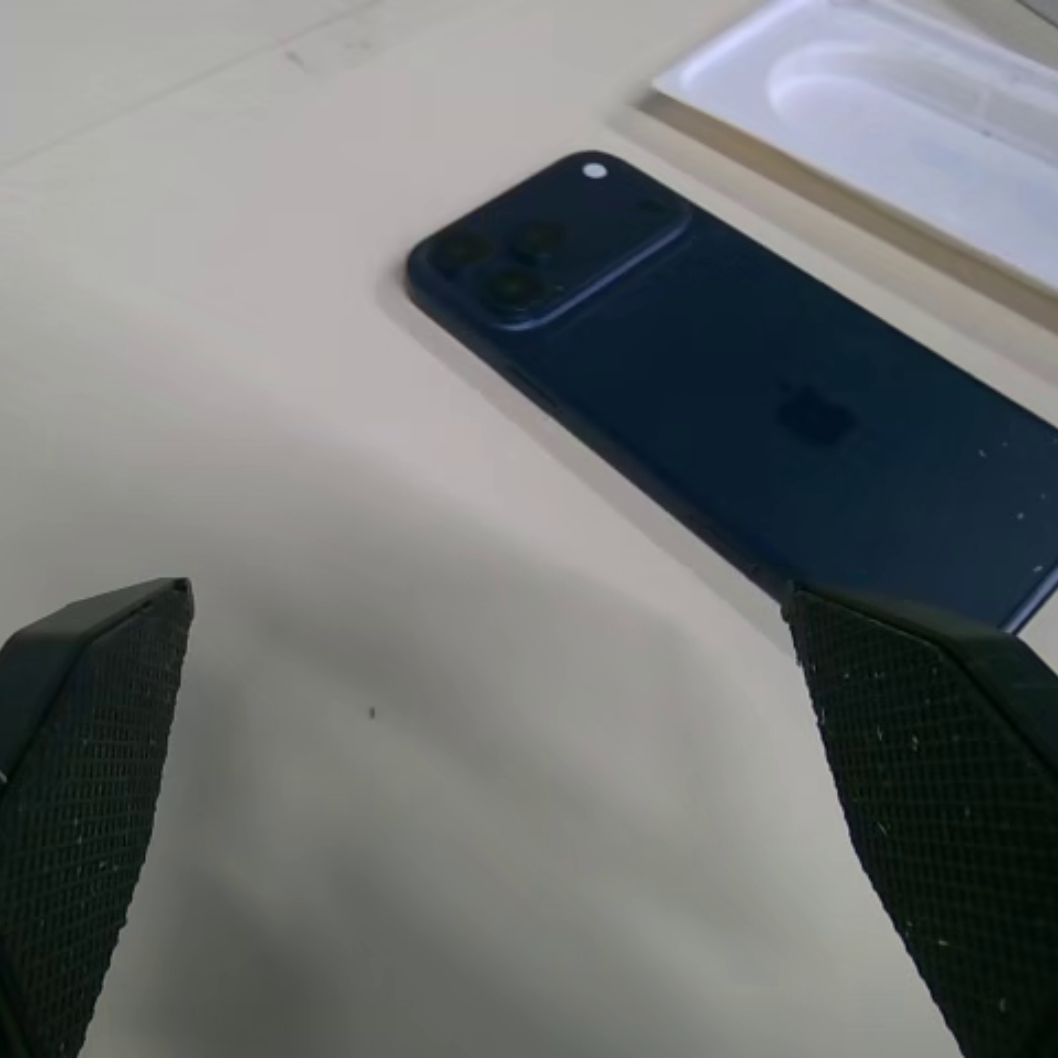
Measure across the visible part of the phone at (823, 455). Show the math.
True span ≈ 15.0 cm
Endpoints: (452, 224), (1048, 595)
Span in the image = √((1048 - 452)² + (595 - 224)²) = 702 px
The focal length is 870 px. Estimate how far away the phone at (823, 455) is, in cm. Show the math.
Depth = focal length × true span / span in the image = 870 × 15.0 / 702 = 18.6 cm
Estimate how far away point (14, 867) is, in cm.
6.1
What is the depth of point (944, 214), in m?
0.224
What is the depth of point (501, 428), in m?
0.192
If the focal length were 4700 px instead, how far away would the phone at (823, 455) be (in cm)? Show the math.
Depth = focal length × true span / span in the image = 4700 × 15.0 / 702 = 100.4 cm
